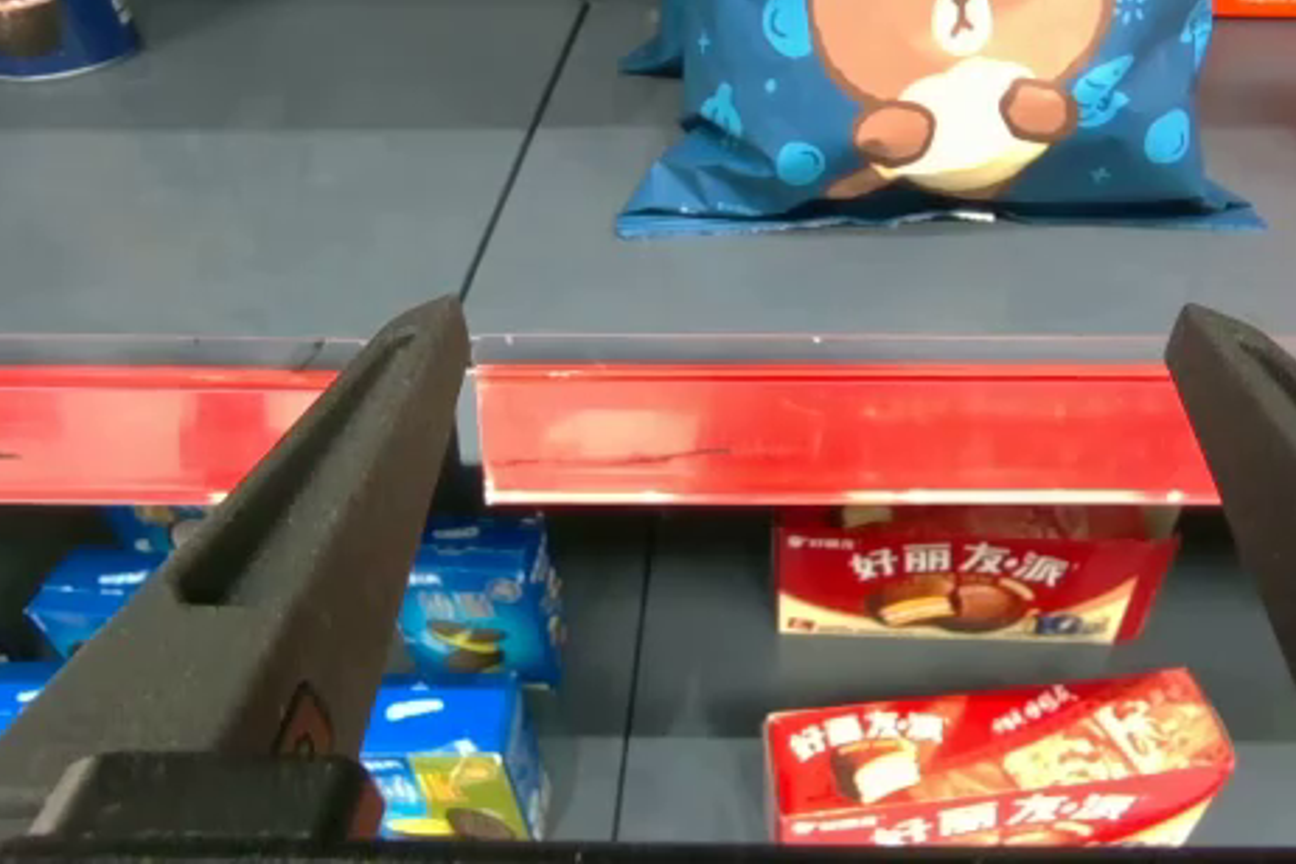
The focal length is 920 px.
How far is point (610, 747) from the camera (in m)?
0.587
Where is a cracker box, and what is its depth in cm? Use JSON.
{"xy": [1089, 764], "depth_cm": 47.1}
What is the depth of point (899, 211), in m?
0.306
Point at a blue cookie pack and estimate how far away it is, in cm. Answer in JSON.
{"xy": [941, 7], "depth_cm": 26.0}
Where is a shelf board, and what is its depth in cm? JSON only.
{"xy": [727, 671], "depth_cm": 62.5}
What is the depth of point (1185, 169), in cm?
28.2
